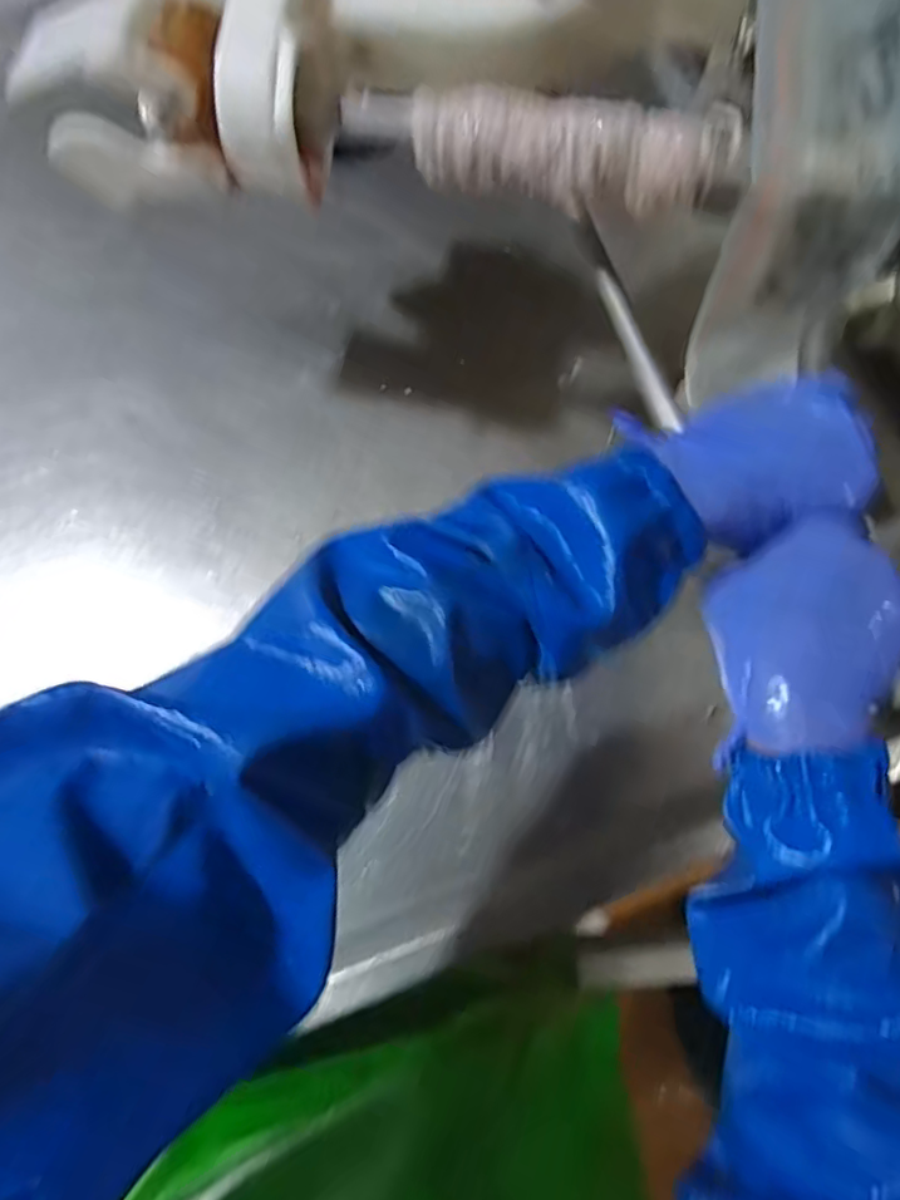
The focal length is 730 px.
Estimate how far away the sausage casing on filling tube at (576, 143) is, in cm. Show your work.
Edge pixels: (409, 141), (742, 170)
Actual span ≈ 19.8 cm
Span in the image = √((742 - 409)² + (170 - 141)²) = 334 px
Depth = focal length · actual span / span in the image = 730 · 19.8 / 334 = 43.3 cm
